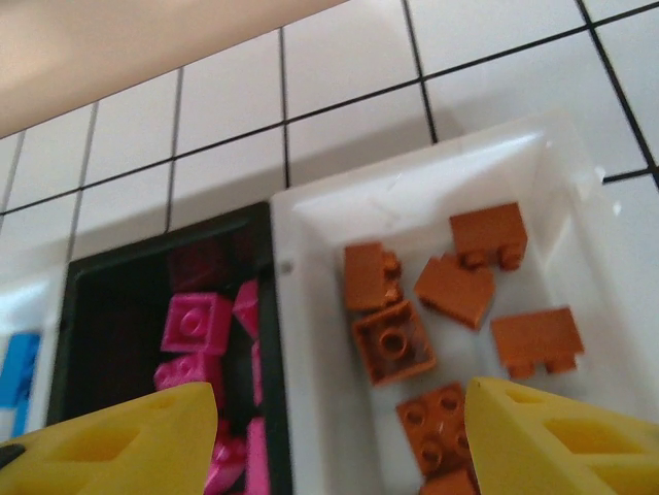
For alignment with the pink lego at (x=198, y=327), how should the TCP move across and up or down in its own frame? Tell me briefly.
Move the gripper 3.1 inches left and 2.8 inches down.

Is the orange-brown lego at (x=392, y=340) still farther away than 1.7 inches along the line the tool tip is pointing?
yes

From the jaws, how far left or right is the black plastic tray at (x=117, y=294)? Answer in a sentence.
The sideways correction needed to align the end effector with the black plastic tray at (x=117, y=294) is 4.7 inches left.

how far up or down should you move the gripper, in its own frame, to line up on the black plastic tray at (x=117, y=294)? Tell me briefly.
Shift 1.9 inches down.

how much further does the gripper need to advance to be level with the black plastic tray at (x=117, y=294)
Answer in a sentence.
The approach-axis offset between the TCP and the black plastic tray at (x=117, y=294) is 4.8 inches.

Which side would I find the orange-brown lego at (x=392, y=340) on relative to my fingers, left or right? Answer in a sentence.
Aligning the TCP with the orange-brown lego at (x=392, y=340) requires a shift to the right.

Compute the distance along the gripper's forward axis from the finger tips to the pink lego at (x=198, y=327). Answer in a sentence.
Depth-wise, along the approach, the pink lego at (x=198, y=327) lies in front of the fingers by 4.8 inches.

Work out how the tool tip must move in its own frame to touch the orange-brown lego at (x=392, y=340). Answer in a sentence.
Move the gripper 1.1 inches right, 2.1 inches down and 3.5 inches forward.

